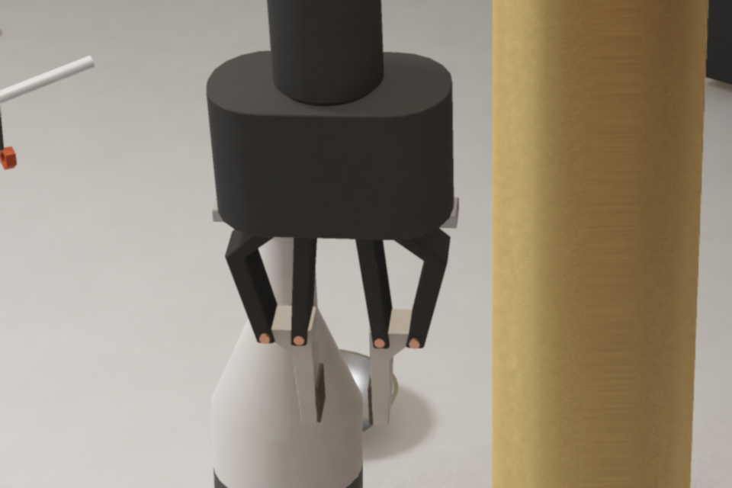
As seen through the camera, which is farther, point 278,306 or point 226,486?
point 226,486

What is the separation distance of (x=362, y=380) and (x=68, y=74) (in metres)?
0.36

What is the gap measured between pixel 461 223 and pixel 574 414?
1.18 meters

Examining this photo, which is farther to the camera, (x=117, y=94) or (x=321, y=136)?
(x=117, y=94)

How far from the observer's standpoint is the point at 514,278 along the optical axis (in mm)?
397

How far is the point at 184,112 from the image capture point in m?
1.80

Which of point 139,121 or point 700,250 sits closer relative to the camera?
point 700,250

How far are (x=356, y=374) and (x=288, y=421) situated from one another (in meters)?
0.40

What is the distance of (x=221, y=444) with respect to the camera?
0.92 m

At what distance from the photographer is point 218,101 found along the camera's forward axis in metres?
0.73

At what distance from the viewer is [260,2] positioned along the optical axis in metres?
2.11

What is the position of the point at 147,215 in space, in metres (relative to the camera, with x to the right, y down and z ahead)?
(-0.186, -0.024, 1.583)

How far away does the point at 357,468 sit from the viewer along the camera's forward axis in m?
0.93

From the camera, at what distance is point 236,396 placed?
0.91 m

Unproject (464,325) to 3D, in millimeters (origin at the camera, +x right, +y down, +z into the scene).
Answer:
(74, 62, 1403)

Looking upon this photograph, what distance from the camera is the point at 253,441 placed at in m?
0.90
